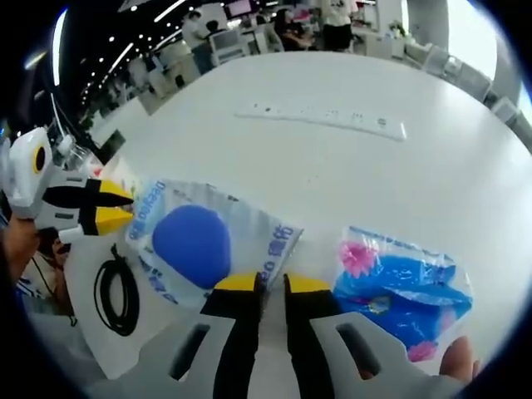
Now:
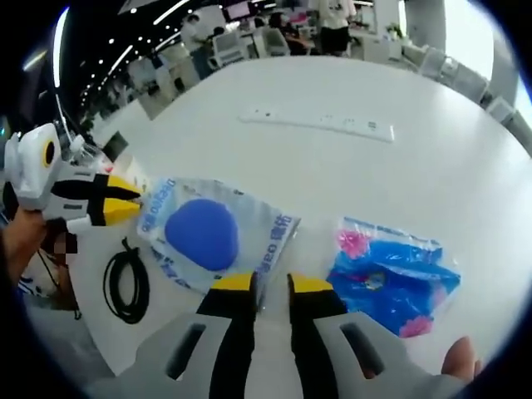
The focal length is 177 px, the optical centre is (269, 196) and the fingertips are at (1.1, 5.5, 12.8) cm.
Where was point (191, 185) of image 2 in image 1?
[182, 189]
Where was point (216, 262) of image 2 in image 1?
[206, 276]
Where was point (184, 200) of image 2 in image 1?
[173, 206]
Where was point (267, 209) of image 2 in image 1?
[265, 219]
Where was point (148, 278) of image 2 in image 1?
[138, 289]
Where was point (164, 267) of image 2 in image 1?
[152, 279]
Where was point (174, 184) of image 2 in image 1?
[164, 188]
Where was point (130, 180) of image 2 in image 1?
[118, 183]
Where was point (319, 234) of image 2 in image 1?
[321, 248]
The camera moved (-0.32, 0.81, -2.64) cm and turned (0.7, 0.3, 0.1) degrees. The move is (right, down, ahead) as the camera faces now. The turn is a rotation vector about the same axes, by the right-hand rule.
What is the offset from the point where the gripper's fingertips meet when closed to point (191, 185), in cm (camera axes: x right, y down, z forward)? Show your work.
In image 1: (182, 189)
Lens distortion: too large to triangulate
Depth by eye ≈ 22.8 cm
Right of the camera ≈ -10.8 cm
Down from the camera ≈ -1.4 cm
From the fingertips = (right, down, depth) − fingertips = (-10.8, -1.4, 22.8) − (1.1, 5.5, 12.8) = (-11.9, -6.9, 10.0) cm
Would closing now pinch that exact spot? no
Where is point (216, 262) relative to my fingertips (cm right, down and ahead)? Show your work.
In image 1: (206, 276)
Lens distortion: too large to triangulate
Depth by eye ≈ 16.7 cm
Right of the camera ≈ -5.5 cm
Down from the camera ≈ 6.8 cm
From the fingertips = (right, down, depth) − fingertips = (-5.5, 6.8, 16.7) − (1.1, 5.5, 12.8) = (-6.6, 1.3, 3.9) cm
Would closing now pinch that exact spot? no
